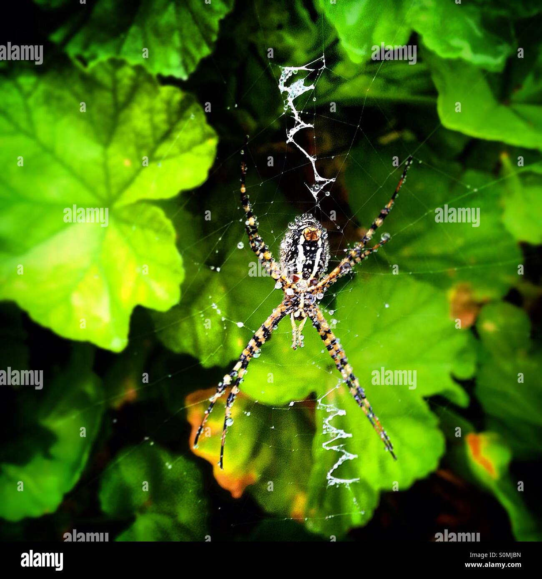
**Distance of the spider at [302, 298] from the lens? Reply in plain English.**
9.5 centimeters.

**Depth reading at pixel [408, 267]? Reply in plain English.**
9.3 centimeters.

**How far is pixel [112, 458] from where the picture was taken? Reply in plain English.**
It's about 8.8 centimeters away.

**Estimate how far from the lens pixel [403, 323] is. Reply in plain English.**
Depth: 9.5 centimeters.

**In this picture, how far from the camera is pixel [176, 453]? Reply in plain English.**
I'd estimate 9.1 centimeters.

